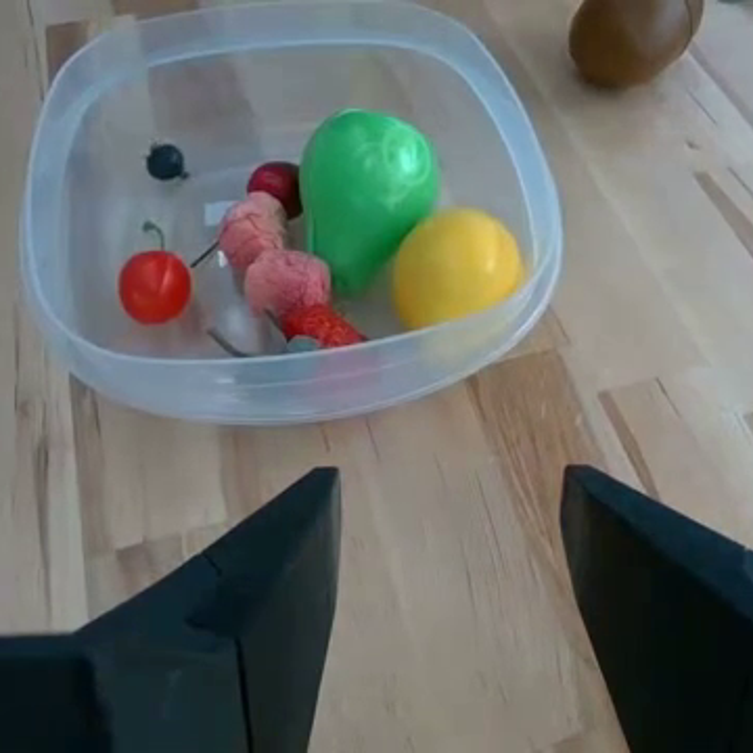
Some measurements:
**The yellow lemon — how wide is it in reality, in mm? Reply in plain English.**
A grasp on the yellow lemon requires a jaw opening of about 43 mm.

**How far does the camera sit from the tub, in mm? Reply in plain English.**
The distance from the camera to the tub is 275 mm.

